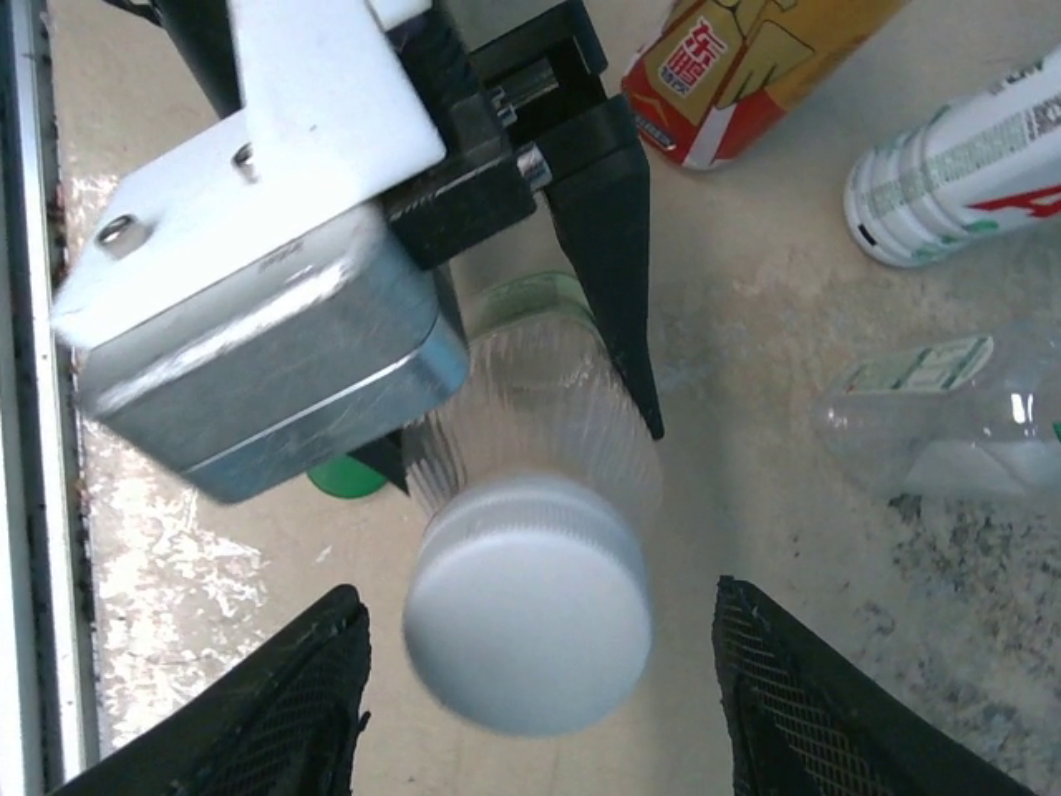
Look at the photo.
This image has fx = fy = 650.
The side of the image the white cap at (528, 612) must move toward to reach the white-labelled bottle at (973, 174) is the right.
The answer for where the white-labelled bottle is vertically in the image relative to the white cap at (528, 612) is up.
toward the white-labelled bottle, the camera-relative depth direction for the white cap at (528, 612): farther
